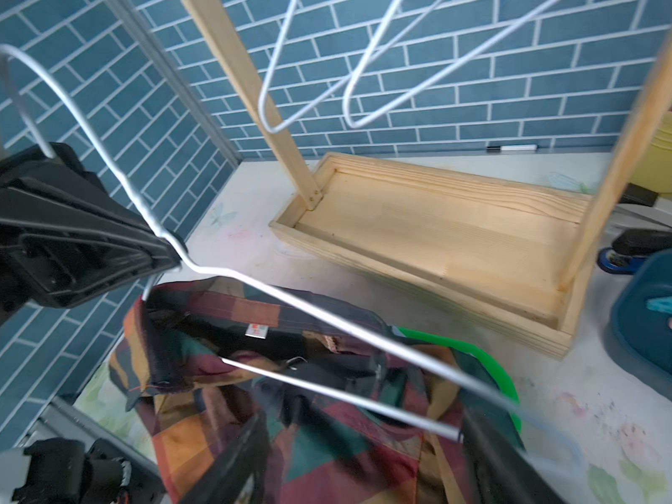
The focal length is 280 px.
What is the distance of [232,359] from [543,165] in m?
0.624

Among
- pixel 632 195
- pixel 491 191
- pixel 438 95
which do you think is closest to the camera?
pixel 632 195

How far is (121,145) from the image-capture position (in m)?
0.718

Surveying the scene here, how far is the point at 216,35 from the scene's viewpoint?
434 millimetres

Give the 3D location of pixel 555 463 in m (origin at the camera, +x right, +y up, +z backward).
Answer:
(0.255, -0.229, -0.303)

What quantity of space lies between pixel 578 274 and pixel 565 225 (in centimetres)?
13.3

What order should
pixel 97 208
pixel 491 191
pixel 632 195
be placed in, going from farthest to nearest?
pixel 491 191 > pixel 632 195 > pixel 97 208

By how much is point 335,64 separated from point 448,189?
35.0 cm

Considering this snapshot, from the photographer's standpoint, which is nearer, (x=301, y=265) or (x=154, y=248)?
(x=154, y=248)

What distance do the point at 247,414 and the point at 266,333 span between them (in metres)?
0.076

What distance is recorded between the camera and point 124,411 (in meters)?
0.561

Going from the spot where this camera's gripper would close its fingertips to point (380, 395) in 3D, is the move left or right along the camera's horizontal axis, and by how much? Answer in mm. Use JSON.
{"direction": "right", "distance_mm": 31}

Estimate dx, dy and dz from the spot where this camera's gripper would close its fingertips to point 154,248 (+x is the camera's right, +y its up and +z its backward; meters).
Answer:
(-0.103, 0.055, -0.064)

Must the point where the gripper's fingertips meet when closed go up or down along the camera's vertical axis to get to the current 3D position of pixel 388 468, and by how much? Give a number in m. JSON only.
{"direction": "down", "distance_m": 0.119}

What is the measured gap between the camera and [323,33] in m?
0.585

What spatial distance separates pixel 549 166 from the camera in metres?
0.527

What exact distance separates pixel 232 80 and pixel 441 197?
0.417 meters

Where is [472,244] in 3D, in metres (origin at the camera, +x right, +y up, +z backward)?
(0.243, 0.012, -0.482)

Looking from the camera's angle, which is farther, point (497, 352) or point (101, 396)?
point (101, 396)

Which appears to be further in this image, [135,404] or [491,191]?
[491,191]

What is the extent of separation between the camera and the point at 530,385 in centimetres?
34.8

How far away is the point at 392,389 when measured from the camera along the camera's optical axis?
0.794 ft

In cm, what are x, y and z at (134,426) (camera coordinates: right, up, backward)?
(-36.3, -29.6, -53.5)

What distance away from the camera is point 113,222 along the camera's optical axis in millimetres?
154

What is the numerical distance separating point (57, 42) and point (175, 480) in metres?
0.783

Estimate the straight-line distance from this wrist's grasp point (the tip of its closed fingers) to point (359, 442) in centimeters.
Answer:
18.7

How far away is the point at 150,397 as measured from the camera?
29.9 cm
